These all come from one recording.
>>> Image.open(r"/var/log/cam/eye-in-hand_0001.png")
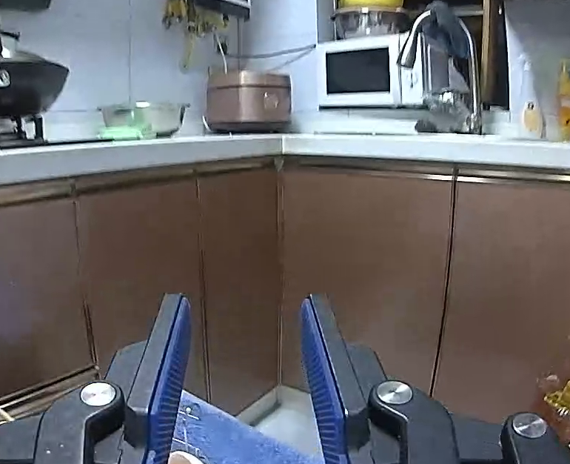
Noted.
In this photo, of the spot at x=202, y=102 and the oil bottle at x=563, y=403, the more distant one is the spot at x=202, y=102.
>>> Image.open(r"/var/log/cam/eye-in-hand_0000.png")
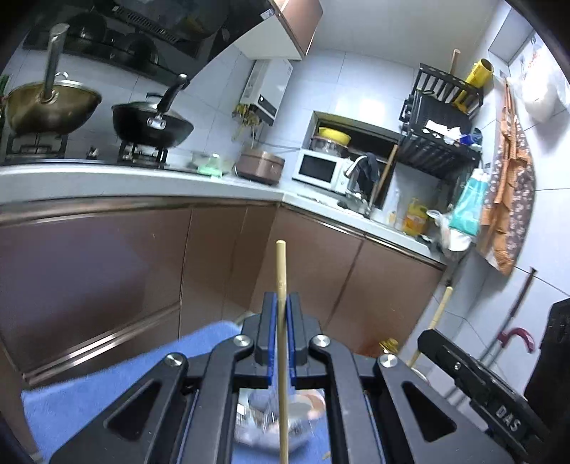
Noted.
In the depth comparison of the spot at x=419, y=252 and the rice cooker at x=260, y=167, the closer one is the spot at x=419, y=252.
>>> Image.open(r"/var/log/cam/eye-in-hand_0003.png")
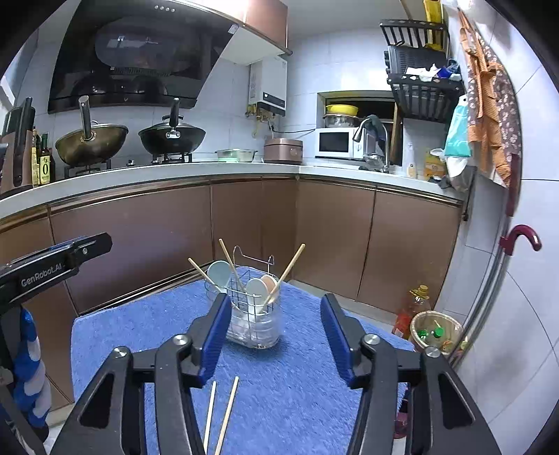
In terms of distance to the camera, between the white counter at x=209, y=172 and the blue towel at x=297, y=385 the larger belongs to the white counter.
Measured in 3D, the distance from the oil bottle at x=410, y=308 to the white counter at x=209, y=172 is one hundred two centimetres.
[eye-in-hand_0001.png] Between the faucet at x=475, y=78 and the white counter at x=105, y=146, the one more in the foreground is the white counter.
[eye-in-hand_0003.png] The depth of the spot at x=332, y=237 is one hundred seventeen centimetres.
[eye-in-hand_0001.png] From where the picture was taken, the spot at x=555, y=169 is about eighty-two centimetres away.
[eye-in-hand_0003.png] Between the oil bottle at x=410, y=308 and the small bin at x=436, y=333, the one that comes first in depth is the small bin.
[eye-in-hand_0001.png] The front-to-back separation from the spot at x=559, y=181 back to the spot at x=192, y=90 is eighty-two centimetres.
